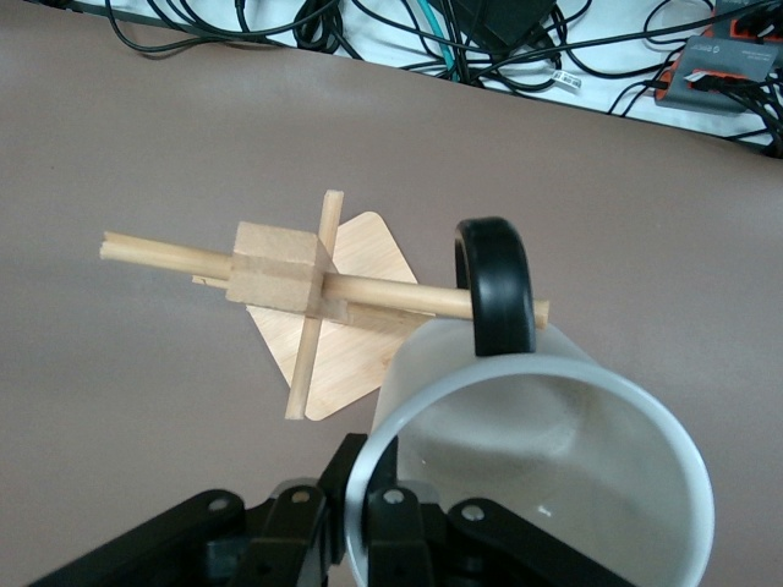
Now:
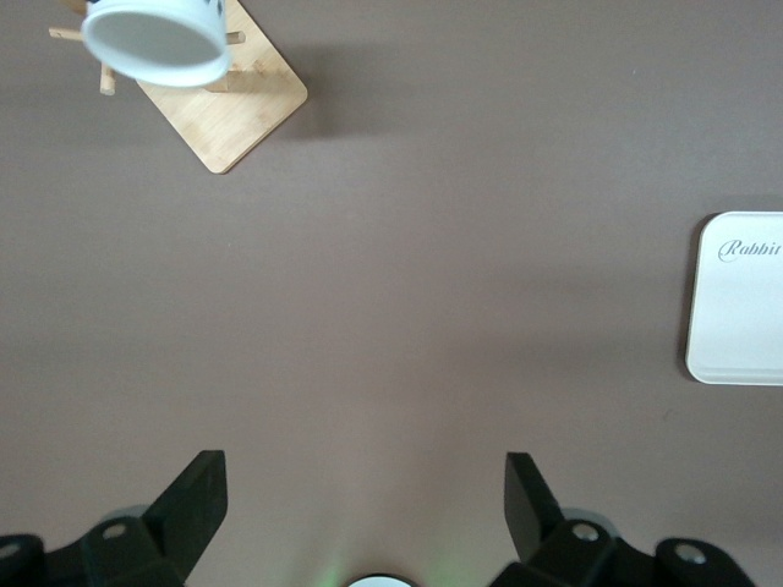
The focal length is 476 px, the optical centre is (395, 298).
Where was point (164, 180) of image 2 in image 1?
[240, 414]
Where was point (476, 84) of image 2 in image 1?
[642, 371]
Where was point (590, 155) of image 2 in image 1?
[762, 473]
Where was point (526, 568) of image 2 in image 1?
on the gripper
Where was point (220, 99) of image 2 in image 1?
[340, 332]
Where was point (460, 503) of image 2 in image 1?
out of view
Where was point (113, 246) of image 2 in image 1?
[143, 488]
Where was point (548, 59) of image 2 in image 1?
[722, 357]
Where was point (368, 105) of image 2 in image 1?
hidden
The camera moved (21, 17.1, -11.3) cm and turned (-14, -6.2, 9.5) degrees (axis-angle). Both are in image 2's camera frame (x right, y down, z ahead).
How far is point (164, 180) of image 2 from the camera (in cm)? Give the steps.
Match in image 1: (240, 414)
Lens distortion: small
With the camera's turn undone = (240, 414) rotated by (14, 6.2, -9.5) degrees = (310, 313)
Shift in x = 310 - 164 = 146 px
Pixels from centre = 310 - 395 = -85 px
Depth = (focal length · move right - pixels from centre · move ahead) / shift = (476 · 21 - (-85) · (-11.3)) / 146 = (9996 - 960.5) / 146 = 9035.5 / 146 = 61.9 cm
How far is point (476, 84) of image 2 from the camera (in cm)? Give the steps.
Match in image 1: (642, 371)
Lens distortion: small
With the camera's turn undone = (642, 371) rotated by (14, 6.2, -9.5) degrees = (712, 206)
Shift in x = 712 - 476 = 236 px
Pixels from centre = 712 - 395 = 317 px
Depth = (focal length · move right - pixels from centre · move ahead) / shift = (476 · 21 - 317 · (-11.3)) / 236 = (9996 - (-3582.1)) / 236 = 13578.1 / 236 = 57.5 cm
